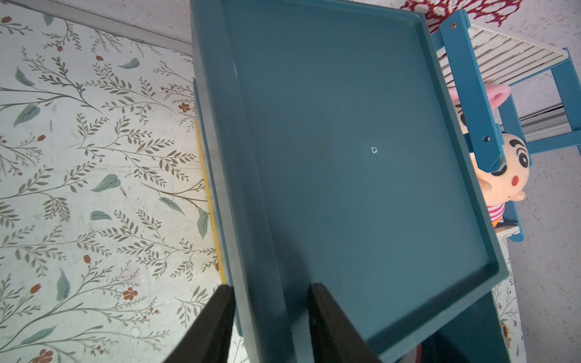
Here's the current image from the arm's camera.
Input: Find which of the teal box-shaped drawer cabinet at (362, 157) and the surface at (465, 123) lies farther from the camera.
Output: The surface at (465, 123)
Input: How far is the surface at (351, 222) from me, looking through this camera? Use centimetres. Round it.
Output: ~11 centimeters
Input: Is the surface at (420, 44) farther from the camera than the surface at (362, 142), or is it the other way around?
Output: The surface at (420, 44)
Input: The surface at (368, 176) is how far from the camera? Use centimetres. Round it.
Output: ~12 centimeters
